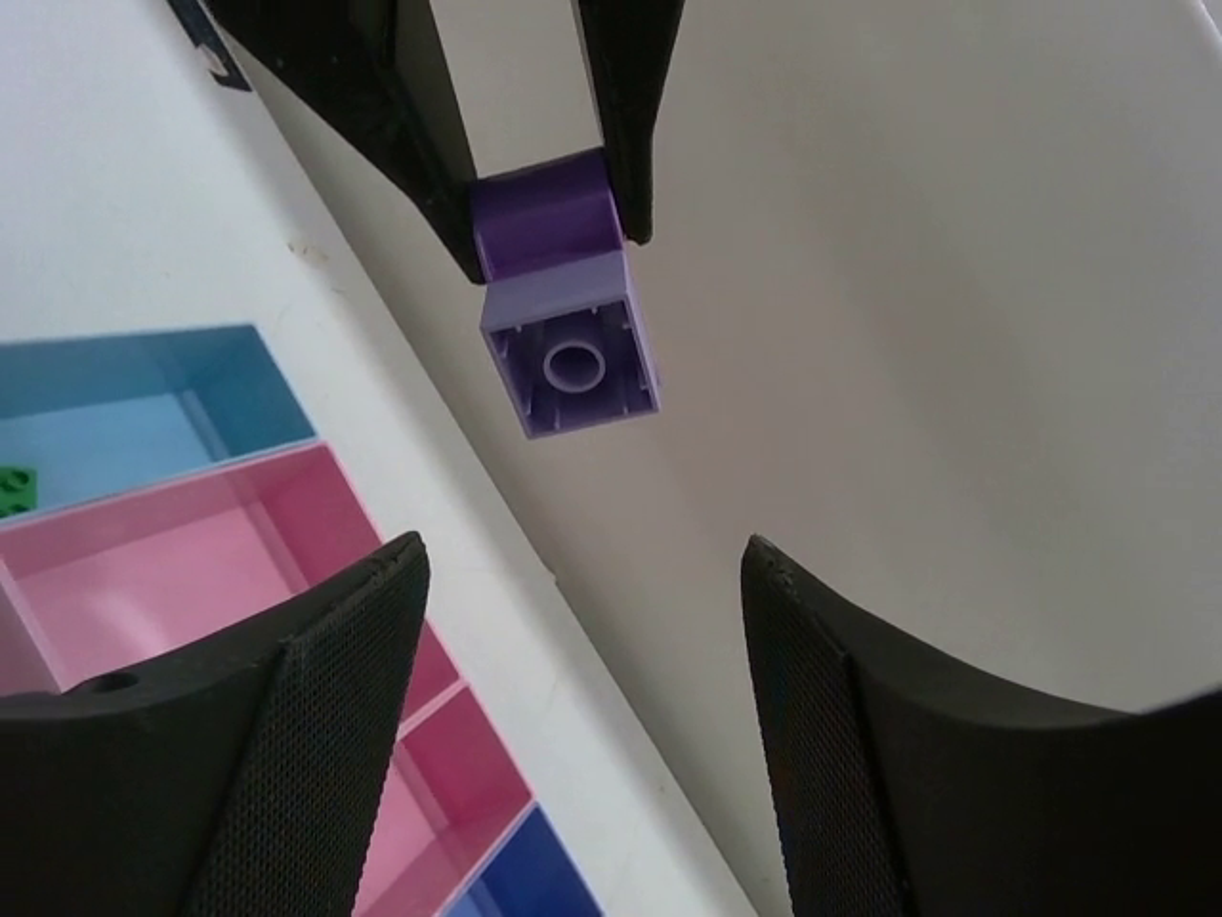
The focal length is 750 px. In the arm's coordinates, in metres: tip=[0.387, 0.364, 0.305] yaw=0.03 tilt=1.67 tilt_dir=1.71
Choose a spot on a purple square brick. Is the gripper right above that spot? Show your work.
Purple square brick: at (562, 329)
Going straight down, the gripper lands at: (27, 881)
Gap right in the picture ≈ -0.024 m, after correcting for the viewing angle (in raw pixels, the point is right of the landing spot)
Gap up in the picture ≈ 0.037 m
Picture right, in the arm's axes = (cos(yaw), sin(yaw)) = (cos(0.03), sin(0.03)) = (1.000, 0.030)
Picture up, in the arm's axes = (-sin(yaw), cos(yaw)) = (-0.030, 1.000)
Move = gap right × picture right + gap up × picture up = -0.024 × (1.000, 0.030) + 0.037 × (-0.030, 1.000) = (-0.025, 0.036) m
Goal = tip + move = (0.387, 0.364) + (-0.025, 0.036) = (0.362, 0.400) m
Length of the move = √((-0.025)² + 0.036²) = 0.044 m
Lined up (within 0.02 m)? 0.044 ≥ 0.02, so no
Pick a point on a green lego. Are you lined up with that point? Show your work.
Green lego: at (20, 482)
Going straight down, the gripper lands at: (27, 881)
Gap right in the picture ≈ -0.086 m
Gap up in the picture ≈ 0.135 m
Picture right, in the arm's axes = (cos(yaw), sin(yaw)) = (cos(0.03), sin(0.03)) = (1.000, 0.030)
Picture up, in the arm's axes = (-sin(yaw), cos(yaw)) = (-0.030, 1.000)
Move = gap right × picture right + gap up × picture up = -0.086 × (1.000, 0.030) + 0.135 × (-0.030, 1.000) = (-0.090, 0.132) m
Goal = tip + move = (0.387, 0.364) + (-0.090, 0.132) = (0.297, 0.496) m
Length of the move = √((-0.090)² + 0.132²) = 0.160 m
Lined up (within 0.02 m)? 0.160 ≥ 0.02, so no
